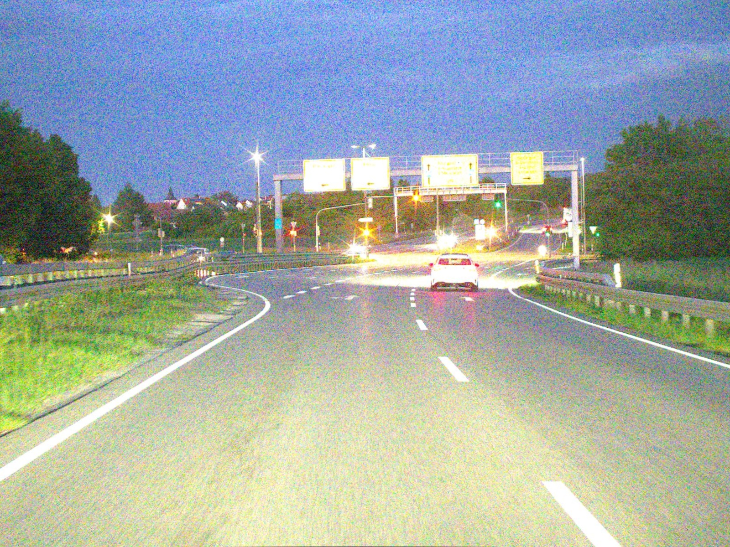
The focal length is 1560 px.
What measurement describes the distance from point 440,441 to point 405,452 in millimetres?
605

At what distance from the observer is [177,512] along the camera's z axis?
8.88 m

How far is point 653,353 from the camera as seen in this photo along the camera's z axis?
22550 mm

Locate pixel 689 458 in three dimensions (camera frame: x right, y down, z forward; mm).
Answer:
(2309, 1311, 11153)

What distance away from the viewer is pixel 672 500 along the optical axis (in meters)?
9.41

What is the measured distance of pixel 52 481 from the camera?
1014 cm

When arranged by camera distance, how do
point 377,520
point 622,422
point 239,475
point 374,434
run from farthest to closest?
point 622,422
point 374,434
point 239,475
point 377,520

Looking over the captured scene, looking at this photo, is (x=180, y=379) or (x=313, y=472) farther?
(x=180, y=379)

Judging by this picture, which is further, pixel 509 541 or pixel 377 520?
pixel 377 520

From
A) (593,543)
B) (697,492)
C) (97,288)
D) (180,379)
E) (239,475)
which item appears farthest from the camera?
(97,288)

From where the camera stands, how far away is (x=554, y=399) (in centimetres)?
1544

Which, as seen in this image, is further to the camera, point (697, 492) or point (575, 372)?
point (575, 372)

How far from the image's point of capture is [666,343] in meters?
24.8

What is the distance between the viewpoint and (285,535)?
823 centimetres

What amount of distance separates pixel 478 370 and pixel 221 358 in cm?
394

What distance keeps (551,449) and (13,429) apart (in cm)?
456

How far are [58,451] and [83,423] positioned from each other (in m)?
1.96

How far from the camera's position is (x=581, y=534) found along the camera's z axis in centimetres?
817

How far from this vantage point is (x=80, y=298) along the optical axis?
3180cm

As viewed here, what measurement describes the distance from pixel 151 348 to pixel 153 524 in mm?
14677

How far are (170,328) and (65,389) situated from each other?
11.7 metres

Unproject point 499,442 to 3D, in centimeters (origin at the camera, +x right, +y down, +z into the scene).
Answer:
(104, 130, 1204)

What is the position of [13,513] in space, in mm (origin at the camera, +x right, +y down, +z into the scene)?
(-2014, 1363, 8937)
